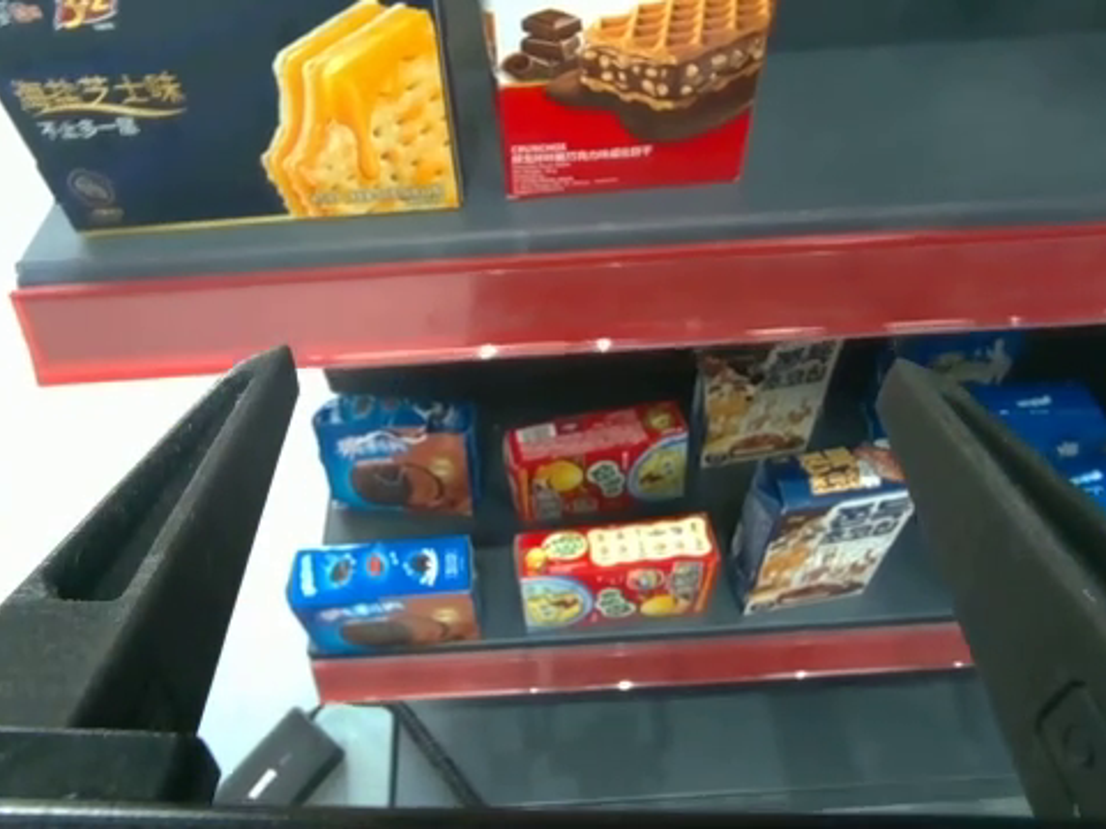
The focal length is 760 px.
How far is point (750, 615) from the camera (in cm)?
60.0
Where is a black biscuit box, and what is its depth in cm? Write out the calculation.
Location: (238, 111)
Edges: (10, 115), (450, 115)
Apparent size = 450 - 10 = 440 px
True size ≈ 15.7 cm
Depth = focal length · true size / apparent size = 760 · 15.7 / 440 = 27.1 cm
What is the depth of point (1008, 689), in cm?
9.5
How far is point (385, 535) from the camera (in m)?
0.665
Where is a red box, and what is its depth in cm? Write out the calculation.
Location: (597, 461)
Edges: (510, 477), (685, 448)
Apparent size = √((685 - 510)² + (477 - 448)²) = 177 px
True size ≈ 14.4 cm
Depth = focal length · true size / apparent size = 760 · 14.4 / 177 = 61.8 cm
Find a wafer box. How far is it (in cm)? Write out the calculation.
Location: (627, 77)
Edges: (498, 99), (752, 99)
Apparent size = 752 - 498 = 254 px
True size ≈ 9.5 cm
Depth = focal length · true size / apparent size = 760 · 9.5 / 254 = 28.4 cm
